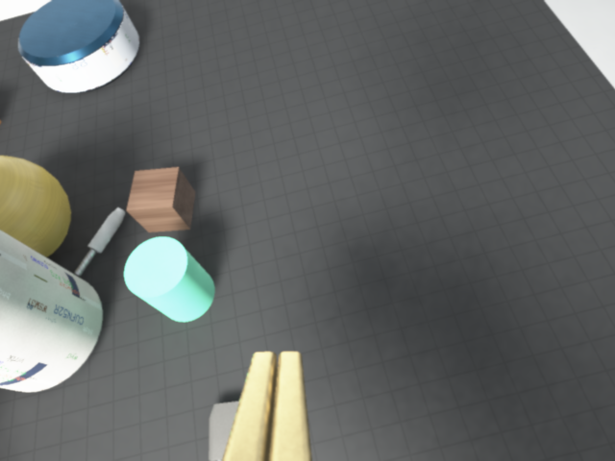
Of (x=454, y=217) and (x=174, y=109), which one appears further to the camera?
(x=174, y=109)

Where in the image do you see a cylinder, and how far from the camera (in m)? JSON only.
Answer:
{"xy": [169, 279], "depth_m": 0.208}

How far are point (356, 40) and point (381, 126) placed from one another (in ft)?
0.283

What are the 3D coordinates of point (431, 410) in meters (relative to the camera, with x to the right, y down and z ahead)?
(0.059, 0.085, 0.204)

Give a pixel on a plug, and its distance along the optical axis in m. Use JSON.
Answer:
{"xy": [102, 238], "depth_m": 0.266}

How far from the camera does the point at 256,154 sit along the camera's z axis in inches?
11.40

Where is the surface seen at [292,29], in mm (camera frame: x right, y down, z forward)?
(-12, -160, 343)

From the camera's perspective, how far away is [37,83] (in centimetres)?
35.5

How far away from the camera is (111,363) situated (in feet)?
0.773

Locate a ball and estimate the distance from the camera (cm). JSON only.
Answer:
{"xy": [12, 199], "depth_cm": 22.7}

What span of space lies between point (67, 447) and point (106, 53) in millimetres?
265

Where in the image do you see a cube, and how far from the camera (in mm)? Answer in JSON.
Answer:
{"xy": [161, 200], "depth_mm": 248}

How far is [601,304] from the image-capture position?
215 mm

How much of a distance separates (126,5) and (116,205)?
0.217m

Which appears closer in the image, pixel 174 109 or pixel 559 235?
pixel 559 235

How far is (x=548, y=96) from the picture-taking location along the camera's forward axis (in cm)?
27.9

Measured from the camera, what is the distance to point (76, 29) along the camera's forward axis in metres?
0.323

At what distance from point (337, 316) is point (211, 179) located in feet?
0.411

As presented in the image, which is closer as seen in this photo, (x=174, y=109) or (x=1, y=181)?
(x=1, y=181)

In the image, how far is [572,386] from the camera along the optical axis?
0.658ft

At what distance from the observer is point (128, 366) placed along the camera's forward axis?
234mm
